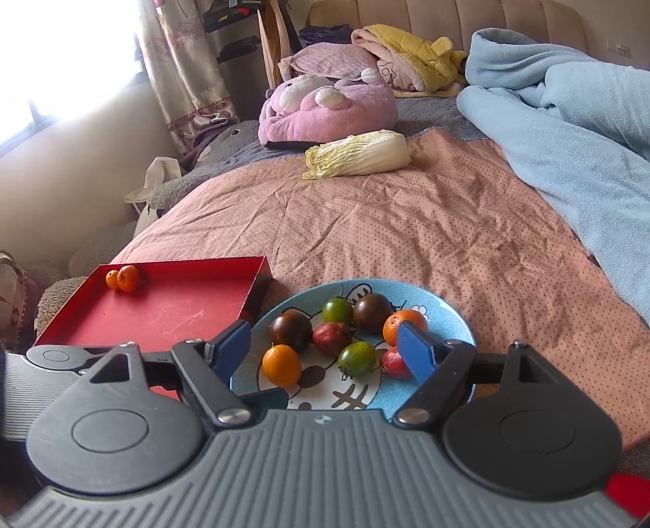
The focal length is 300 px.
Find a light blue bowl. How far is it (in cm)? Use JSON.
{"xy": [373, 389], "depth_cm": 23.0}
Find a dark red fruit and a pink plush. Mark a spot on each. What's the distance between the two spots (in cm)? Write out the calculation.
Dark red fruit: at (330, 338), depth: about 25.3 cm
Pink plush: at (305, 109), depth: about 66.9 cm
Offset in the image plane: about 42.2 cm
Depth offset = 66.9 - 25.3 = 41.6 cm
Distance = sqrt(offset in the image plane^2 + depth offset^2) = sqrt(42.2^2 + 41.6^2) = 59.3 cm
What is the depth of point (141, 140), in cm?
134.5
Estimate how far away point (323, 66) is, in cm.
114.4
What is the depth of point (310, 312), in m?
0.309
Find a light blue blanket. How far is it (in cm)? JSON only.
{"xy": [567, 118], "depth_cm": 35.9}
